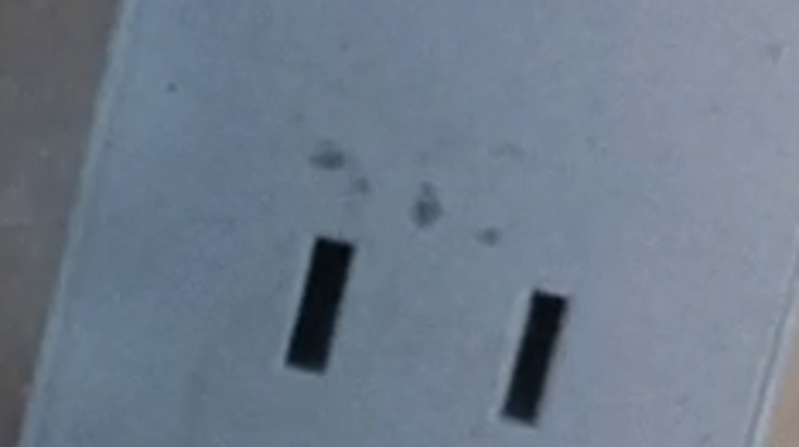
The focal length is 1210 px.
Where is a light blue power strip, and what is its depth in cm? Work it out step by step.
Location: (476, 97)
Edge pixels: (98, 136), (796, 301)
Size in the image = √((796 − 98)² + (301 − 136)²) = 717 px
Real size ≈ 4.2 cm
Depth = focal length × real size ÷ size in the image = 1210 × 4.2 ÷ 717 = 7.1 cm
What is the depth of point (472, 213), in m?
0.07
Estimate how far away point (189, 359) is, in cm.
6.8
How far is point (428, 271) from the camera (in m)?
0.07
